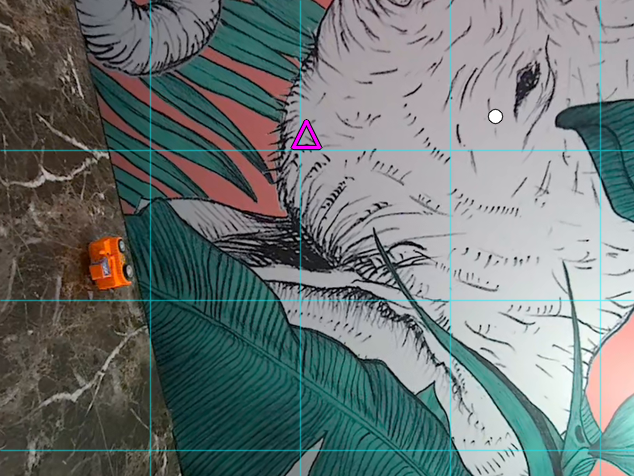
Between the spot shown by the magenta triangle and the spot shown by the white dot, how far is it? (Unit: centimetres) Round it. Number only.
23
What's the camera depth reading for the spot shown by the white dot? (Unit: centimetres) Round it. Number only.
63
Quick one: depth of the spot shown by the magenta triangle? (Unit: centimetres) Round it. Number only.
65
